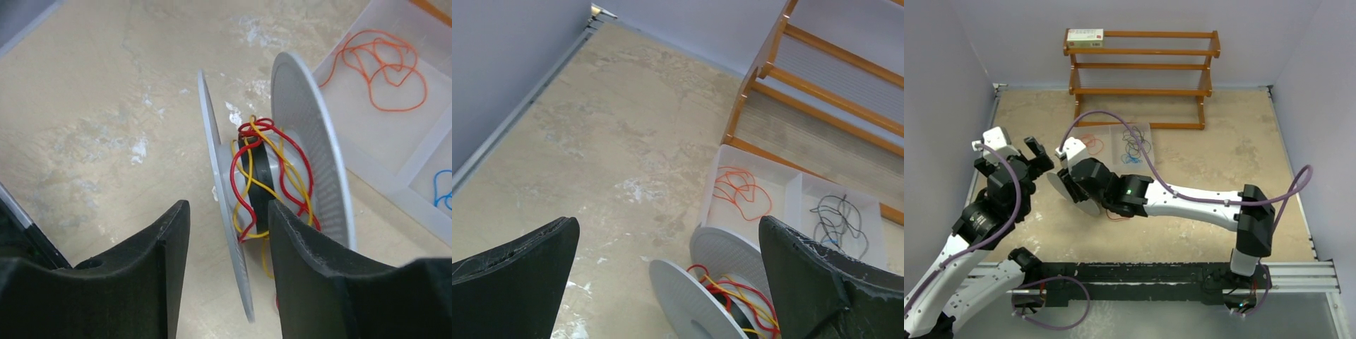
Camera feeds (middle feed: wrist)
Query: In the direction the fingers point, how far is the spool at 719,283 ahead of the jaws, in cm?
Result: 4.4 centimeters
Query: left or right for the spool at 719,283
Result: Right
